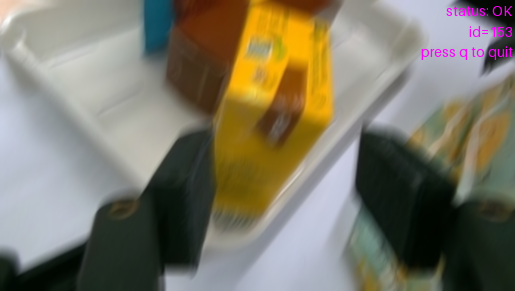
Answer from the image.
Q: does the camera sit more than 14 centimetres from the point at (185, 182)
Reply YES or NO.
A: NO
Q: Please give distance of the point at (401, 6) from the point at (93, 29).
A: 39.4 centimetres
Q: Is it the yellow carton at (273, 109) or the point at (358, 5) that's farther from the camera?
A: the point at (358, 5)
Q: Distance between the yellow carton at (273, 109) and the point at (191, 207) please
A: 5.1 centimetres
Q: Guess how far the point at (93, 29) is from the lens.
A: 24.9 centimetres
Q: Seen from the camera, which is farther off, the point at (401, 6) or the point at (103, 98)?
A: the point at (401, 6)
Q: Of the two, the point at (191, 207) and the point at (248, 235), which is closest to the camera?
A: the point at (191, 207)
